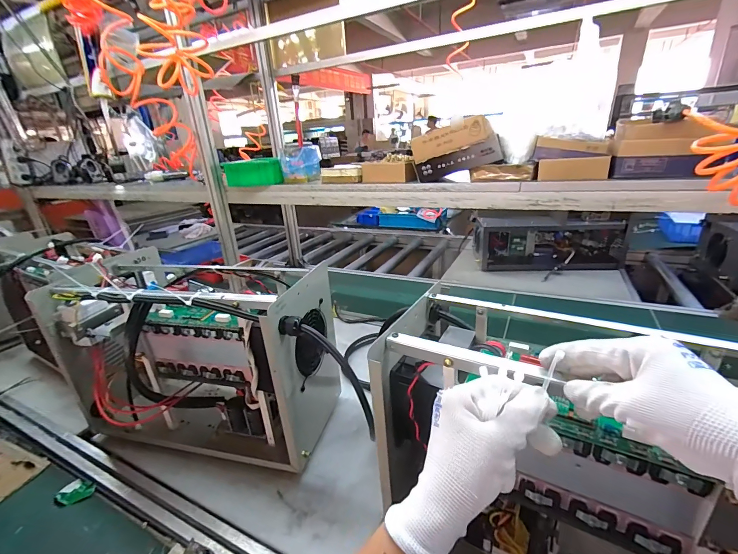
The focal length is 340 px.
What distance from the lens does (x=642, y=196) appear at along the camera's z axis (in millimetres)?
647

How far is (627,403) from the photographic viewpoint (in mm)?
222

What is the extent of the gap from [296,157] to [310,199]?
154 mm

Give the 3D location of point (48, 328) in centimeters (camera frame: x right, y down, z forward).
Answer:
(-57.9, 9.3, 62.6)

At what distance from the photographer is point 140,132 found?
7.190 ft

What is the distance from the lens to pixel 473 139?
770 millimetres

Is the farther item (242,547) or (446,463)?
(242,547)

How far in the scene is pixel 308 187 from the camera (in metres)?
1.016

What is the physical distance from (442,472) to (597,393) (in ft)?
0.421

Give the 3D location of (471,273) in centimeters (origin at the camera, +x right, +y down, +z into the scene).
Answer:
(40.9, -1.4, 135.4)

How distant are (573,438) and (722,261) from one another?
130.8 cm

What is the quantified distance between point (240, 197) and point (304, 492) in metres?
0.987

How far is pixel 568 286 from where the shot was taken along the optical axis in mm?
1173

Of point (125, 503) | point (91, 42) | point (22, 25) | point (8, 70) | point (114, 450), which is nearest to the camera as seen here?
point (125, 503)

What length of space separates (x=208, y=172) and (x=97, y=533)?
100.5 cm

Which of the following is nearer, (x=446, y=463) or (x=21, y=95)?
(x=446, y=463)

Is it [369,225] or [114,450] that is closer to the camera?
[114,450]

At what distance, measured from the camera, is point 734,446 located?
18.0 centimetres

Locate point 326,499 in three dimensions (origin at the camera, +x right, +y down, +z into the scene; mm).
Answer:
(-65, 337, 518)

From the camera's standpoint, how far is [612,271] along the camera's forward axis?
1.278 meters

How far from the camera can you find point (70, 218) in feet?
6.868

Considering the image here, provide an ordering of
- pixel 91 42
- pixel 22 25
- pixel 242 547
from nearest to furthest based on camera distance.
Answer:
1. pixel 242 547
2. pixel 91 42
3. pixel 22 25

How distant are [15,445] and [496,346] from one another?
91.5 cm
